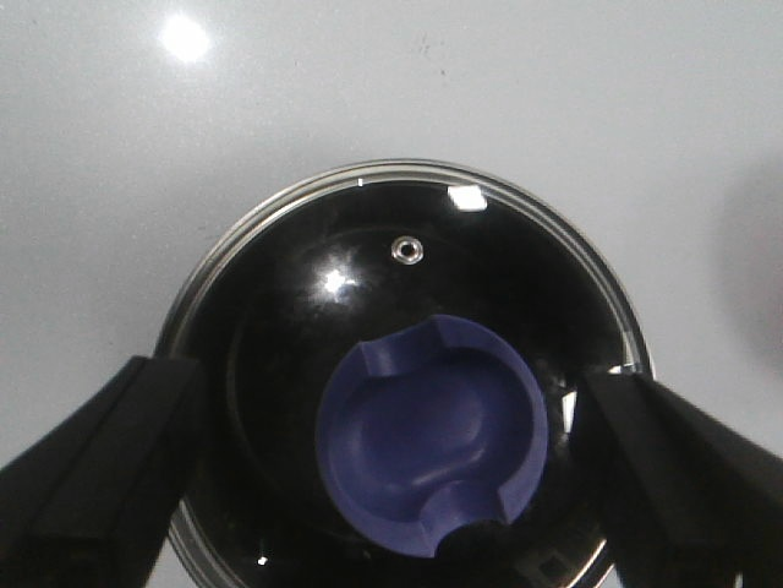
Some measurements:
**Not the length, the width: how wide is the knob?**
Approximately 6.1 centimetres

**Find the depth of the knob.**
Approximately 15.8 centimetres

